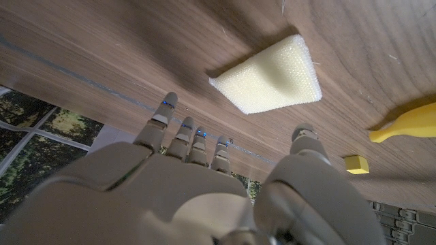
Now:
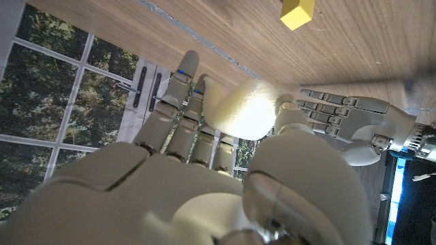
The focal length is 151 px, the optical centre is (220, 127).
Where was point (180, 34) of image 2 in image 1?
[257, 160]
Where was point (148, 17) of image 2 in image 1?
[238, 153]
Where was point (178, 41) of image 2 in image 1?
[252, 162]
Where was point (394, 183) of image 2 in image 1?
out of view
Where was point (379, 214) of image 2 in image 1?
out of view
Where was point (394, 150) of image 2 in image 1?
out of view
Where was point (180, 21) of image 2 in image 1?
[262, 156]
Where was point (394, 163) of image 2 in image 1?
out of view
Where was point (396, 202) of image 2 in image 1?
out of view
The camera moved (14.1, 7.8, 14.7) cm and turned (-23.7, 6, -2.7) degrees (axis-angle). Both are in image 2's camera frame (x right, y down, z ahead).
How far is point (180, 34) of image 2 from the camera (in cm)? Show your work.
Same point in image 1: (257, 160)
Lens distortion: small, but non-square pixels can throw off triangulation
Depth ≈ 30.4 cm
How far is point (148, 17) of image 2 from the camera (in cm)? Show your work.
Same point in image 1: (238, 153)
Lens distortion: small, but non-square pixels can throw off triangulation
Depth ≈ 27.9 cm
